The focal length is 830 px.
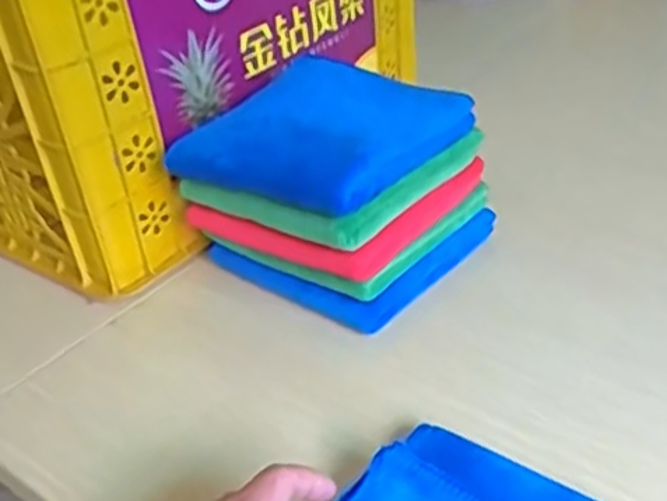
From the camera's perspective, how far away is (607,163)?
1567 millimetres

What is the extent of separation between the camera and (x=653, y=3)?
1436mm

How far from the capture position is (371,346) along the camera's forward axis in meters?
0.665

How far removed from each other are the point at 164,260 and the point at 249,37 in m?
0.211

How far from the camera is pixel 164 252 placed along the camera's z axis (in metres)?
0.737

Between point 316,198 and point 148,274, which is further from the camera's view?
point 148,274

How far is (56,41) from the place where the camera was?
0.594 m

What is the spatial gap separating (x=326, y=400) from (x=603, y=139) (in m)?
1.090

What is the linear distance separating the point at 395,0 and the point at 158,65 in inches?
13.32

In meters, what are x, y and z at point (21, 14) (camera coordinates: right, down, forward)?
(-0.223, -0.169, 0.600)

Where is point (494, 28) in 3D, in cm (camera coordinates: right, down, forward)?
(28.1, -38.7, 144.6)

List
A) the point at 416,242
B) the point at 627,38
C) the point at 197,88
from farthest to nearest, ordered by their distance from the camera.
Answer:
1. the point at 627,38
2. the point at 197,88
3. the point at 416,242

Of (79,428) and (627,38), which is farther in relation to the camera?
(627,38)

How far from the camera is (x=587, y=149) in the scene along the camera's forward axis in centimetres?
156.8

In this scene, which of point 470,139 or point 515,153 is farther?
point 515,153

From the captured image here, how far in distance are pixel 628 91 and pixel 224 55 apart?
102.0cm

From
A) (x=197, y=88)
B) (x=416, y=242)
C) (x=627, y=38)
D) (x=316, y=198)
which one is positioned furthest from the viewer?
(x=627, y=38)

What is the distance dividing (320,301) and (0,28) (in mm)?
314

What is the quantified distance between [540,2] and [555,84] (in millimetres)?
157

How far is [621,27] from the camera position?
1.458 metres

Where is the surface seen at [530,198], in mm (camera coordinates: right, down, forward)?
(383, -102, 1606)

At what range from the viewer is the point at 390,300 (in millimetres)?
619

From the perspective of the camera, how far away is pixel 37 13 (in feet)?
1.938
